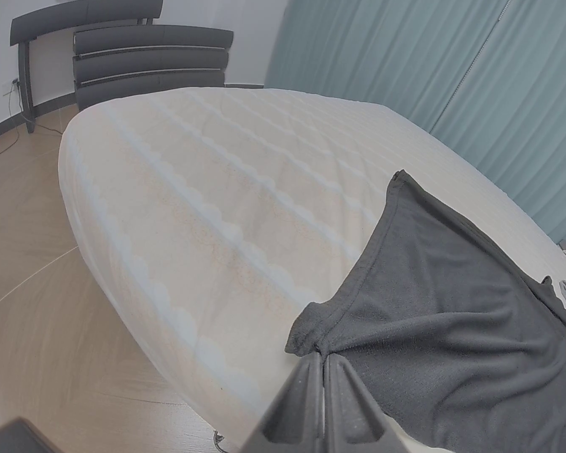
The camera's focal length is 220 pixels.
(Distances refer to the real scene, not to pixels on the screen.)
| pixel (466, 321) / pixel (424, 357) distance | 0.071 m |
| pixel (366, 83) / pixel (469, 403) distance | 1.901 m |
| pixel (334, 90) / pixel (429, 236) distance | 1.826 m |
